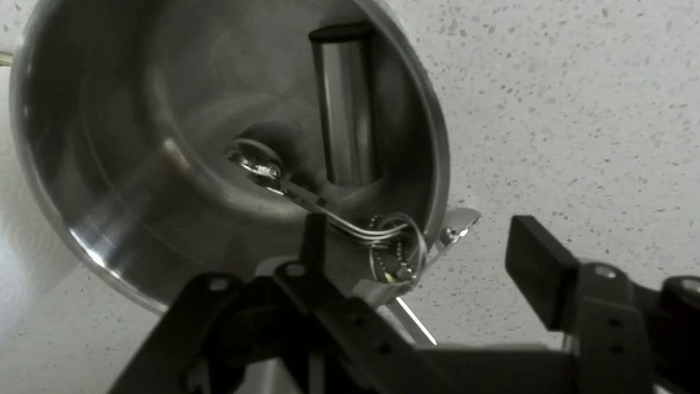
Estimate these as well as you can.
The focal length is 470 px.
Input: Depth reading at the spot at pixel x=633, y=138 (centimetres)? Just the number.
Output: 26.5
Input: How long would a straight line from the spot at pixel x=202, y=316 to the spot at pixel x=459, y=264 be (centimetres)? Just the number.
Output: 24.1
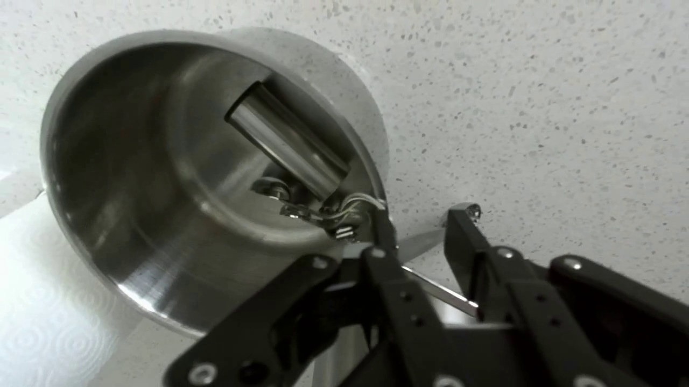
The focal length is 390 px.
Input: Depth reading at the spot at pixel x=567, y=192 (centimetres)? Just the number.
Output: 26.2
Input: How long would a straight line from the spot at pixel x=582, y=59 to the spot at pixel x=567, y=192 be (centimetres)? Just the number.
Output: 8.5
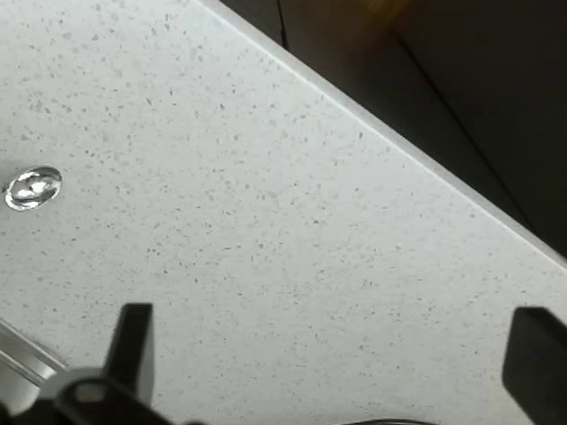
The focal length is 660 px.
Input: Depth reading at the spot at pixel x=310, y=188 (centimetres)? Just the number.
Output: 46.6
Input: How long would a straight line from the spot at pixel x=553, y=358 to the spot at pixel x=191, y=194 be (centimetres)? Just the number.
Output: 34.2
